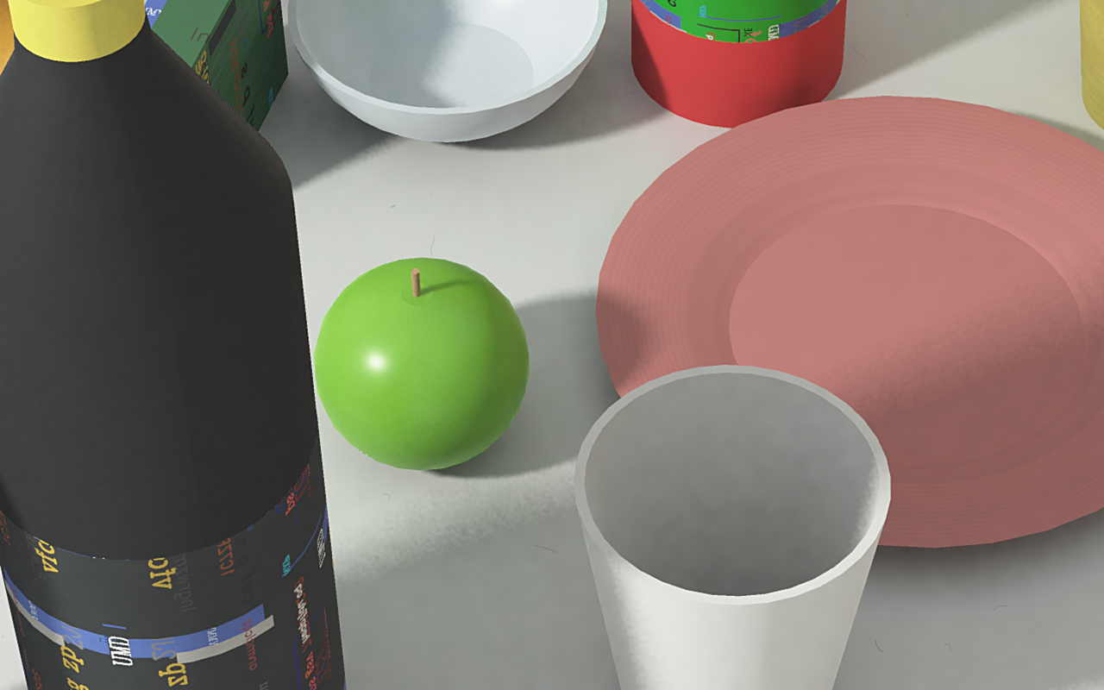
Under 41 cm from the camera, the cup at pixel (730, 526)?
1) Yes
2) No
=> 2
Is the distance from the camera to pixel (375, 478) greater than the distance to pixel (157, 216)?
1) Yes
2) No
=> 1
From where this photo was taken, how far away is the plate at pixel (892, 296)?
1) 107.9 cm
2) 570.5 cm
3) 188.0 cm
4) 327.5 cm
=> 1
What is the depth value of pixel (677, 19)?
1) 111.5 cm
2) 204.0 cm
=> 1
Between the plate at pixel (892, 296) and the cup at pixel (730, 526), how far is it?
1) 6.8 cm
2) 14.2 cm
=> 2
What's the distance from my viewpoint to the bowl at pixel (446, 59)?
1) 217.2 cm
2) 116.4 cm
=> 2
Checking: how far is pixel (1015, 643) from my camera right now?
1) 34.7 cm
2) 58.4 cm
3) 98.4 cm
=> 3
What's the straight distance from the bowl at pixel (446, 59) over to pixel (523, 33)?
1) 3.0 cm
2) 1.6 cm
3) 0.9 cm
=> 1
